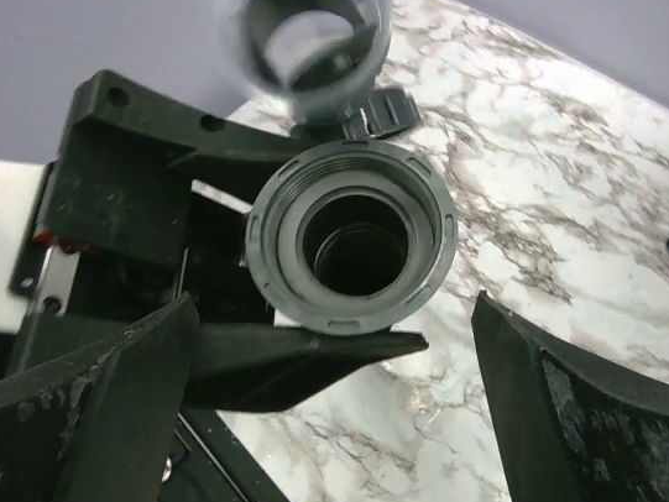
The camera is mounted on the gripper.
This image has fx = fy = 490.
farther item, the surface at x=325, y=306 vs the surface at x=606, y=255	The surface at x=606, y=255
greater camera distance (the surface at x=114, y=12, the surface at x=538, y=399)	The surface at x=114, y=12
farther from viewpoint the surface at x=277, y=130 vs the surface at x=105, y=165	The surface at x=277, y=130
